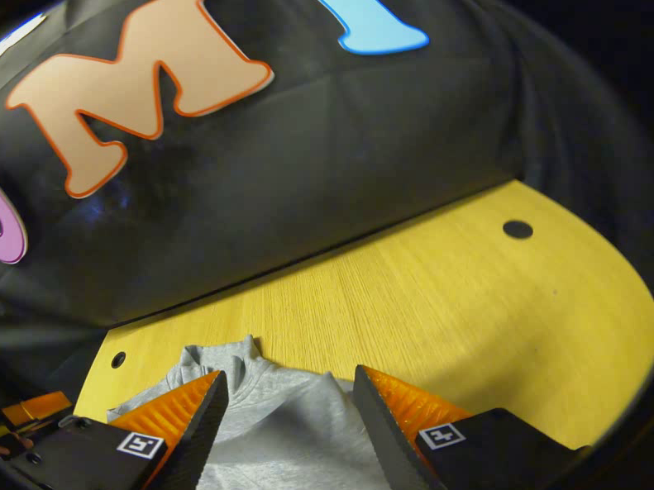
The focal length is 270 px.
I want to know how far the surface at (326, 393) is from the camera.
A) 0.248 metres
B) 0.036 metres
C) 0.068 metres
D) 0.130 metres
A
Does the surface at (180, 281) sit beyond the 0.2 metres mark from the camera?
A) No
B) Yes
B
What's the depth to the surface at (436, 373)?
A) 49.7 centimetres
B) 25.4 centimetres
B
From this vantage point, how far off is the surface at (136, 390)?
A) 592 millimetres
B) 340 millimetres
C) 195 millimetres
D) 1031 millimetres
B
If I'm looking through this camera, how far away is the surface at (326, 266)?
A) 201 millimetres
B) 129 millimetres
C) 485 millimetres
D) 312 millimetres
C
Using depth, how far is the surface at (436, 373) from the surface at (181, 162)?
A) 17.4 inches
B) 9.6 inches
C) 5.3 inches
A
